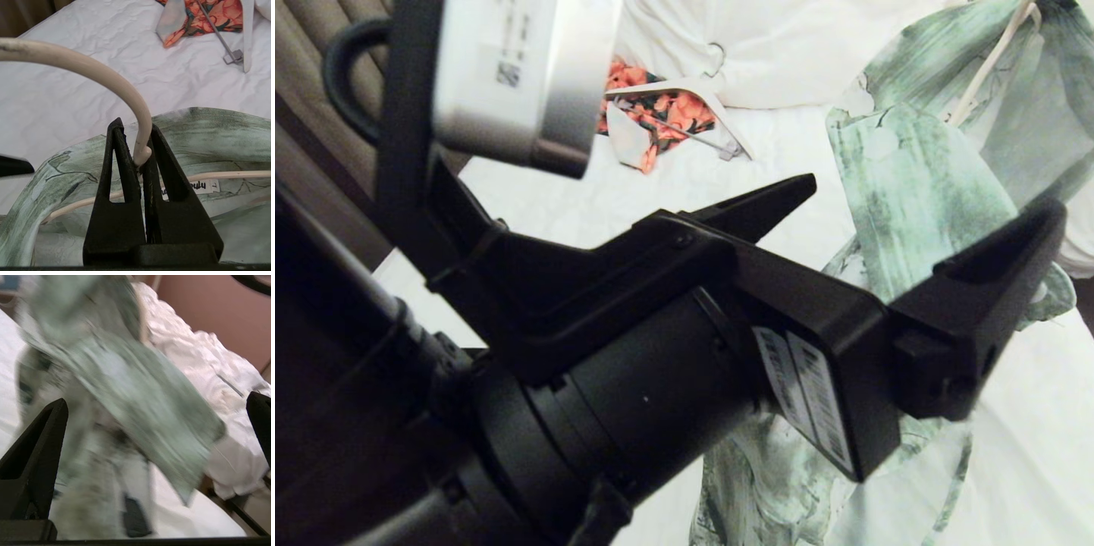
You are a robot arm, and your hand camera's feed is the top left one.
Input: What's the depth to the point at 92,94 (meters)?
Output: 0.679
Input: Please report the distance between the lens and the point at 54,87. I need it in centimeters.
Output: 69.6
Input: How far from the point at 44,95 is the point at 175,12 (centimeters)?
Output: 48.7
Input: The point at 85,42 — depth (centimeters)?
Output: 78.3
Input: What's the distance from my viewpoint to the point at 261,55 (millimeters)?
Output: 713
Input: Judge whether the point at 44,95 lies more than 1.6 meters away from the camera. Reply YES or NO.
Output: NO
